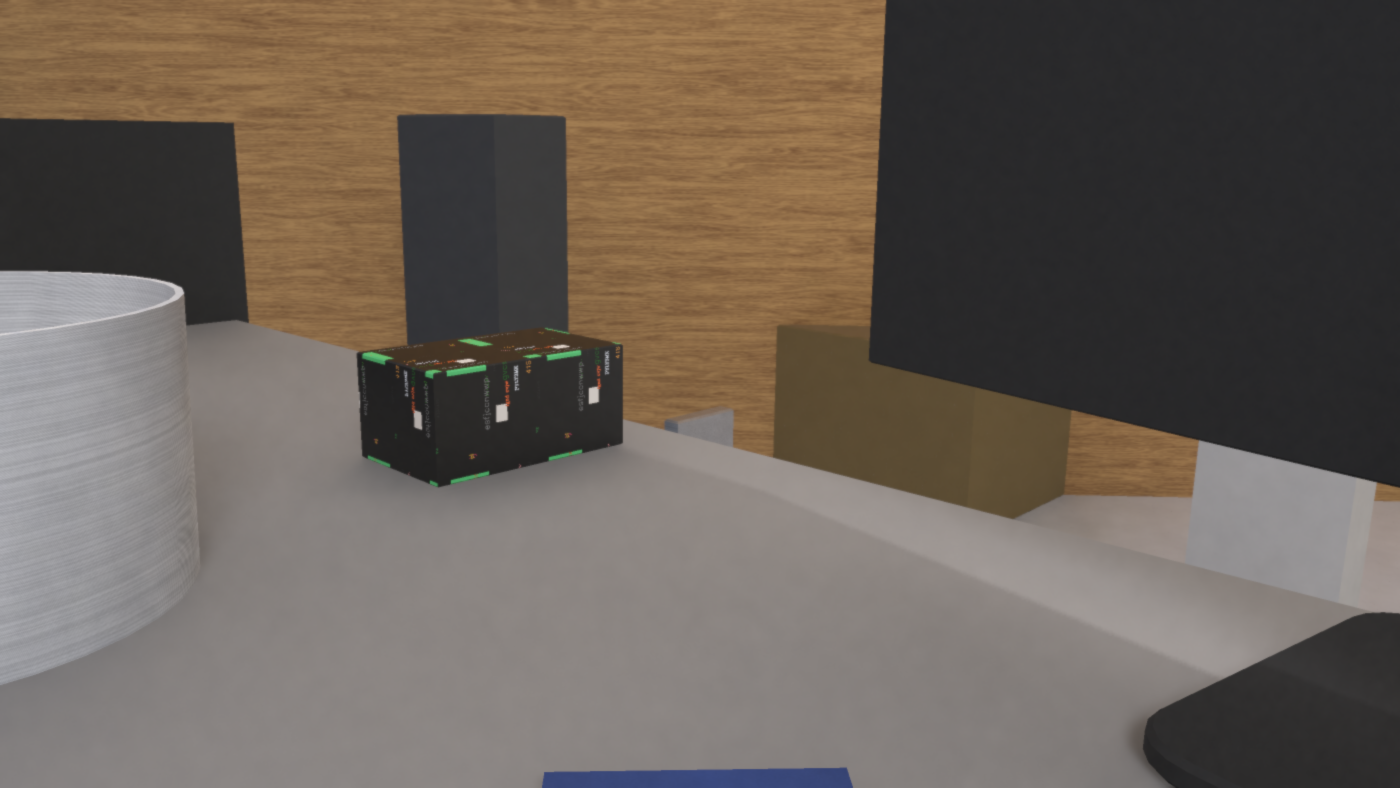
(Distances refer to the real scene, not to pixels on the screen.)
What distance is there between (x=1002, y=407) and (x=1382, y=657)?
7.884 ft

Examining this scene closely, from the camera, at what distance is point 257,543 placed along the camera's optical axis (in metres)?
0.500

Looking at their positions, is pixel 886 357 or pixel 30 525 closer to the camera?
pixel 30 525

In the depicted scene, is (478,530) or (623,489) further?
(623,489)

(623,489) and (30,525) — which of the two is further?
(623,489)

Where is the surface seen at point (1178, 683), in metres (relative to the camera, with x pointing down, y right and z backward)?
(0.098, 0.162, -0.382)

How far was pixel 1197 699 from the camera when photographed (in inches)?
13.80

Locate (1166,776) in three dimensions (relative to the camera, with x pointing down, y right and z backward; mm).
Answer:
(109, 132, -320)

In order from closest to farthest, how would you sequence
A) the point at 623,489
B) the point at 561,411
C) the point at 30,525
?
the point at 30,525 < the point at 623,489 < the point at 561,411

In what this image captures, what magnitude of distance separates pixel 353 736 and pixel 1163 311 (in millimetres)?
301

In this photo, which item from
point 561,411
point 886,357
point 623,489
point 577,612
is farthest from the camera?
point 561,411

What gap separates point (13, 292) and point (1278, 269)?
1.680 feet

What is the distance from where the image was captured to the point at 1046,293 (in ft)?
1.412

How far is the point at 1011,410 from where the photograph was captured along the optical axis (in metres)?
2.768

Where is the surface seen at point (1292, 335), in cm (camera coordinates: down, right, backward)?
(-1.8, 18.7, -35.6)

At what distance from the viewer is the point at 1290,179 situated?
1.152 ft

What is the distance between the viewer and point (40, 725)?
1.132 feet

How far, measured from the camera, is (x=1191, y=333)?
0.384 m

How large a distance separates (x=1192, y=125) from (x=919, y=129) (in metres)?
0.123

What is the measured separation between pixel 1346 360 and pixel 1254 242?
0.153 ft

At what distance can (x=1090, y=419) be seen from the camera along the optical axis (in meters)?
3.036

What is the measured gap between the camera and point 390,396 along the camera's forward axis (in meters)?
0.601

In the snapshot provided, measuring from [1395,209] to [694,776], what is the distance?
0.849 feet
